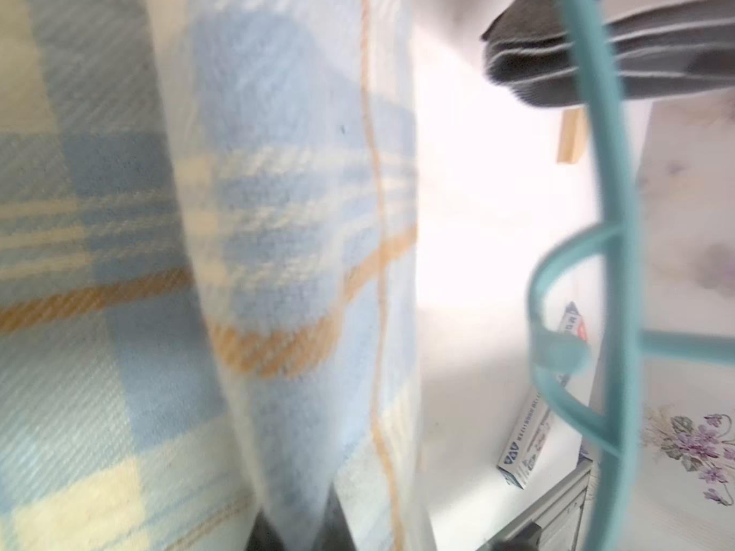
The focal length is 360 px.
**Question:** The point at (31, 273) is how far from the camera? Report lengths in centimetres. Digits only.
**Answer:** 8.3

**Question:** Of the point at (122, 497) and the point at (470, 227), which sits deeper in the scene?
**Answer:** point at (470, 227)

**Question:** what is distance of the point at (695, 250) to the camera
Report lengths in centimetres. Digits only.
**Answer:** 61.0

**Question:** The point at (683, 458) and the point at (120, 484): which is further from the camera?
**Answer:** point at (683, 458)

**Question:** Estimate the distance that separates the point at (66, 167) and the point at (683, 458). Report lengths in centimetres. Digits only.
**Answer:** 79.6

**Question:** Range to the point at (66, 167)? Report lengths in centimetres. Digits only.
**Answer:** 8.3

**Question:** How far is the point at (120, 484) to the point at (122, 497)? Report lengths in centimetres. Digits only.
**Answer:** 0.5

